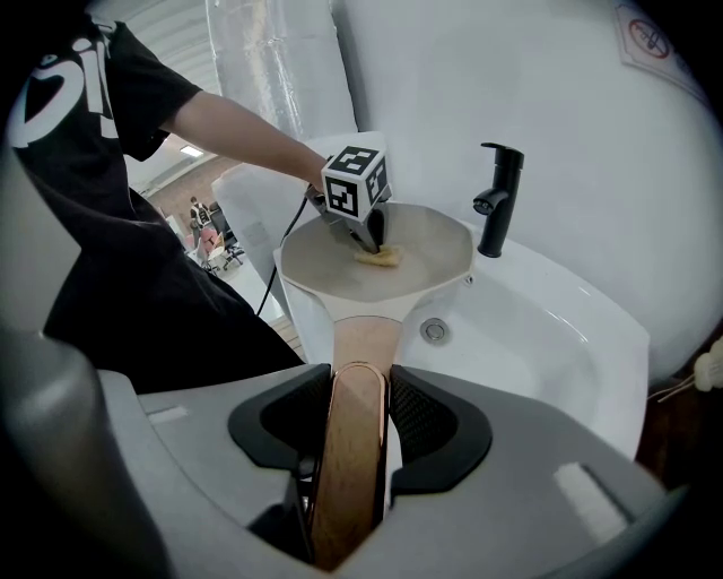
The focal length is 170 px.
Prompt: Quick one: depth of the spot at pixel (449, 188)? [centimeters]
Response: 36.2 cm

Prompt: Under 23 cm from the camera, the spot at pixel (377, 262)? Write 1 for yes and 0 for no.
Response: 0

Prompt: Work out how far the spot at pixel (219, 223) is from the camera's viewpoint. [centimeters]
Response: 259.8 cm

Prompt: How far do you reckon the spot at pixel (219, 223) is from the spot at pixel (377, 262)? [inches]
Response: 148.0 in

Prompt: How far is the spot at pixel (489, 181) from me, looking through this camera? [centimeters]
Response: 27.0 cm

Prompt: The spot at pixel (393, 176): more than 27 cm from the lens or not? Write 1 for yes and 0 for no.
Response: 1

